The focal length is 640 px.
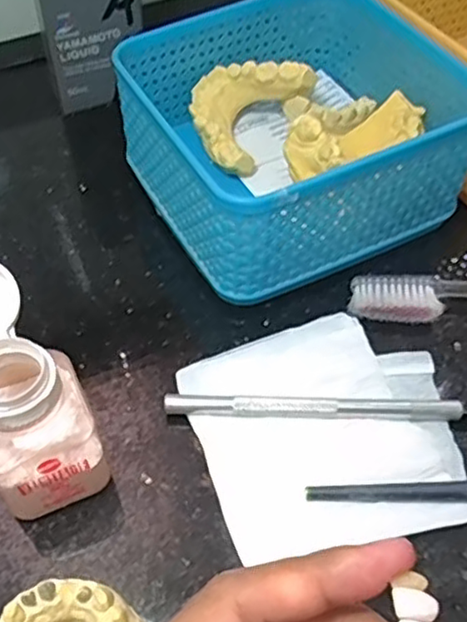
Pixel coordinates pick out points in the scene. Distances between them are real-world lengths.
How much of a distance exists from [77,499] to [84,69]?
0.254m

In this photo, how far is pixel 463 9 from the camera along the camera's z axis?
0.402m

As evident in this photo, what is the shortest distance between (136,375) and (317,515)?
0.095 metres

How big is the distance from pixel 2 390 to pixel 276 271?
0.127 meters

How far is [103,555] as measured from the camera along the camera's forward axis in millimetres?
224

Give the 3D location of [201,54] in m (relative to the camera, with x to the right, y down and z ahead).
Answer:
(-0.018, -0.129, 0.343)

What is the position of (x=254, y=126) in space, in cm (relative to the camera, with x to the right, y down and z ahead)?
(1.0, -9.8, 36.4)

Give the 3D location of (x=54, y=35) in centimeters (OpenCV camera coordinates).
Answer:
(-9.7, -14.7, 35.5)

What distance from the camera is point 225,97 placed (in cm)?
35.0

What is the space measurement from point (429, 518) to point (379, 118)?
0.189m

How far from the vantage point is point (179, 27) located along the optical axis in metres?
0.327

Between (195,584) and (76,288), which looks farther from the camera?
(76,288)

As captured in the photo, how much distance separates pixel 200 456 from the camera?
25.0 cm

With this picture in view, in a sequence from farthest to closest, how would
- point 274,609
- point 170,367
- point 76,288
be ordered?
point 76,288
point 170,367
point 274,609

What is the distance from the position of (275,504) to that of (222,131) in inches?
7.56

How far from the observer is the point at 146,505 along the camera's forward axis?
23.7 cm

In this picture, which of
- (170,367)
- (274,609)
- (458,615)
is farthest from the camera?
(170,367)

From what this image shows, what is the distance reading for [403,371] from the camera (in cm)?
27.1

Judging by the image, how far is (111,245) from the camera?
1.050ft

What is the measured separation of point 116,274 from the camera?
1.011 ft

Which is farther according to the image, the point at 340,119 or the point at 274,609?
the point at 340,119

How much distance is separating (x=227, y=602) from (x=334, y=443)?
0.370ft

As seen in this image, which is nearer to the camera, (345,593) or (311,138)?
(345,593)
